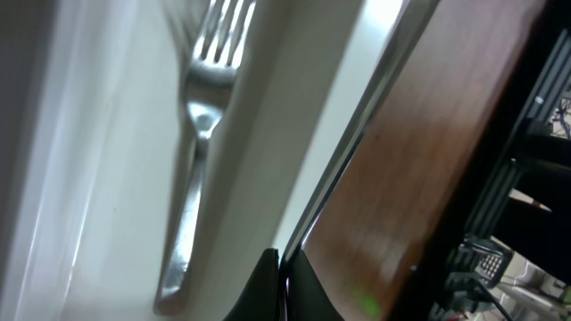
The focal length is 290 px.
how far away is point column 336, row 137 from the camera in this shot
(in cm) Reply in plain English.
About 13.7 cm from the camera.

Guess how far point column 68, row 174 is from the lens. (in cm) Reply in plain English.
Roughly 13.8 cm from the viewpoint.

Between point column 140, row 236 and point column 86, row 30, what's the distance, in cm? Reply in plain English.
About 10.7 cm apart.

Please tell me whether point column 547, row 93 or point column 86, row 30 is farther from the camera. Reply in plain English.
Point column 547, row 93 is further away.

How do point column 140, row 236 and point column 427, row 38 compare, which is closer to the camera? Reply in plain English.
Going with point column 140, row 236.

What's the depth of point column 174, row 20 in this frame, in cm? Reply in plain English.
Point column 174, row 20 sits about 13.7 cm away.

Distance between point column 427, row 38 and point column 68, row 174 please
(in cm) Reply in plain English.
My estimate is 24.2 cm.

